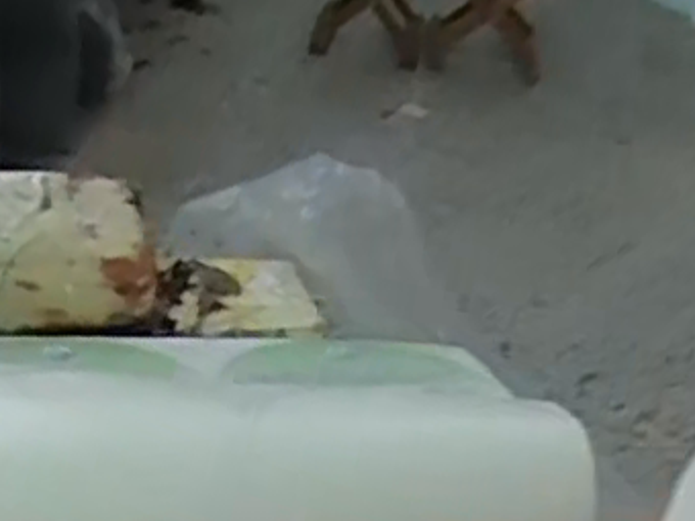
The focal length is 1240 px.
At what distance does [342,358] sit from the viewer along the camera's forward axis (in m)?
0.70

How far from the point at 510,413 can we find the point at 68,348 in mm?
239

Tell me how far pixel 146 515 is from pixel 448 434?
15.2 centimetres

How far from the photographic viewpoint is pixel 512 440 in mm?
608

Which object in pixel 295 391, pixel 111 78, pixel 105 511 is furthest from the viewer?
pixel 111 78

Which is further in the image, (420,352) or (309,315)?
(309,315)

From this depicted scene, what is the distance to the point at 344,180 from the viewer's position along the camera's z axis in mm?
787

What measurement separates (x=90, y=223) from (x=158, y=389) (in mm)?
154

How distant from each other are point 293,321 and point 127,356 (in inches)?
5.39

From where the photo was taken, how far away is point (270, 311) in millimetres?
784

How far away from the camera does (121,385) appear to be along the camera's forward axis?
622 millimetres

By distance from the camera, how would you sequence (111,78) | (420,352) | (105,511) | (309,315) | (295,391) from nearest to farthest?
(105,511) < (295,391) < (420,352) < (309,315) < (111,78)

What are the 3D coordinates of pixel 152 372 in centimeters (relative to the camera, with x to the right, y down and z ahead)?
(-10.3, 5.9, 64.6)

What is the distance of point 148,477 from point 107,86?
6.714 feet

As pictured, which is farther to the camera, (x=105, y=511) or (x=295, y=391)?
(x=295, y=391)

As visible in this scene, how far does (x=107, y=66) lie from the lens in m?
2.65

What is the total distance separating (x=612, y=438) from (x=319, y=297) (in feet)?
3.81

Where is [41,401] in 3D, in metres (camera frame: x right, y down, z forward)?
(-0.151, 0.070, 0.601)

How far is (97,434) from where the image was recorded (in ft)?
1.94

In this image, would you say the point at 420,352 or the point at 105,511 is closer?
the point at 105,511

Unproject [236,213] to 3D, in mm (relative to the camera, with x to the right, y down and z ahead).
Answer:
(-85, -36, 946)

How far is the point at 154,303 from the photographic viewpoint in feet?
2.44

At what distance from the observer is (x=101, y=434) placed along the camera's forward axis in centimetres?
59.2
